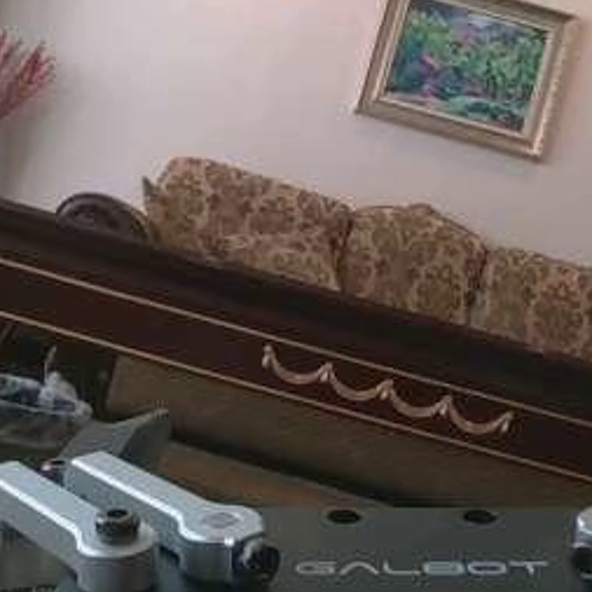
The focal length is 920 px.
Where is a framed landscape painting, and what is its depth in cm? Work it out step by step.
Position in the image: (466, 62)
Edge pixels: (378, 40), (557, 88)
Size in the image = sqrt((557 - 378)^2 + (88 - 40)^2) = 185 px
Physical size: about 76.7 cm
Depth = focal length * physical size / size in the image = 920 * 76.7 / 185 = 381.4 cm
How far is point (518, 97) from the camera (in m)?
3.792
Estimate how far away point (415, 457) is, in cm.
259.5
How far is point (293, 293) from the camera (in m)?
1.603
